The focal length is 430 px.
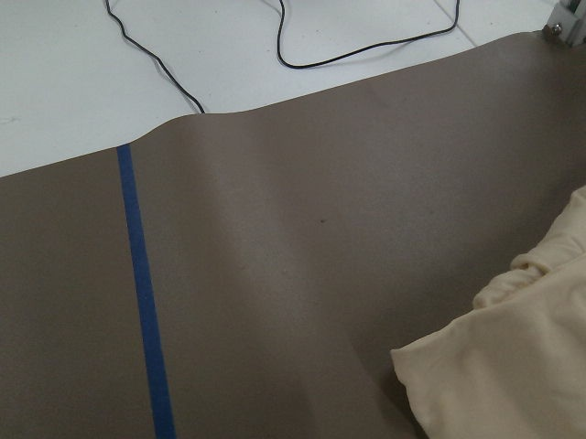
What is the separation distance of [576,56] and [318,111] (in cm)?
22.0

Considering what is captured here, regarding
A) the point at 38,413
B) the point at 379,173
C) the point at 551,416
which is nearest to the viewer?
the point at 551,416

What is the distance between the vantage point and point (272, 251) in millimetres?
270

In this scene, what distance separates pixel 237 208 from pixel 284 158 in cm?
5.2

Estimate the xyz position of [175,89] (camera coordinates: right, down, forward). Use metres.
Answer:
(-0.142, -0.160, 0.511)

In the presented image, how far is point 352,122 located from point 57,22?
0.508 m

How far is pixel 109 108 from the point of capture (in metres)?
0.499

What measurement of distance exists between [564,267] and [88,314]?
0.858 feet

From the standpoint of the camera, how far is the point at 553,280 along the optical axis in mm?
202

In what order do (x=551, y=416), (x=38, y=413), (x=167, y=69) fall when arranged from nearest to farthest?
1. (x=551, y=416)
2. (x=38, y=413)
3. (x=167, y=69)

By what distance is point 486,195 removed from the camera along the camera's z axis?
28.4 centimetres

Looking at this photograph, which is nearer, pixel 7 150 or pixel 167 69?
pixel 7 150

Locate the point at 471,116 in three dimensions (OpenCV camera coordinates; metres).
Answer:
(0.134, -0.080, 0.322)

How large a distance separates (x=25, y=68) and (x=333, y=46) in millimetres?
397

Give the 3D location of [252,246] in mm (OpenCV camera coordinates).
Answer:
(-26, 16, 273)

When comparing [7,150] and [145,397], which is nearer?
[145,397]

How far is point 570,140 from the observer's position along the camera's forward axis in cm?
30.5

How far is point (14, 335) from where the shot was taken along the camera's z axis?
0.822 feet

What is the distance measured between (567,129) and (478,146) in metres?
0.069

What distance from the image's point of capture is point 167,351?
241 mm

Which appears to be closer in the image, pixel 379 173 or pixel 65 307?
pixel 65 307

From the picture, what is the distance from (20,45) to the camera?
0.572 metres

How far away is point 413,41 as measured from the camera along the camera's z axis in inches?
21.15
